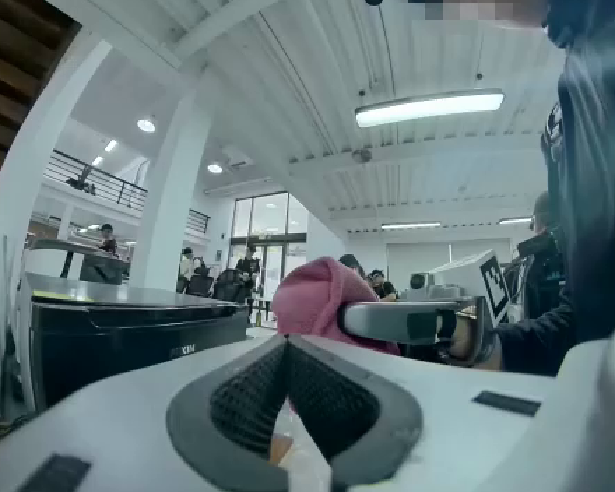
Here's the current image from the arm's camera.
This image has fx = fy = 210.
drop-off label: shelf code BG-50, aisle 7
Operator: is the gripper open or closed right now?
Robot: the dark jaws are apart at the near end but their tips meet, so it looks closed at the tips.
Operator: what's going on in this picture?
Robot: it's a wide-angle view from a gripper in a big white indoor space, with a pink cloth just ahead, a person close by on the right and more people in the background.
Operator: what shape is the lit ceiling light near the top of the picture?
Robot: it's a long, thin rectangle.
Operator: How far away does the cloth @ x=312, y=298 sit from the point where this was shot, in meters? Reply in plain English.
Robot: The cloth @ x=312, y=298 has a depth from the camera of 0.17 m.
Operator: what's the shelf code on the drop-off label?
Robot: it's BG-50
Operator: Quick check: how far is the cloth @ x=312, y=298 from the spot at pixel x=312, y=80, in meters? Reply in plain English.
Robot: A straight line from the cloth @ x=312, y=298 to the spot at pixel x=312, y=80 would be 1.98 m long.
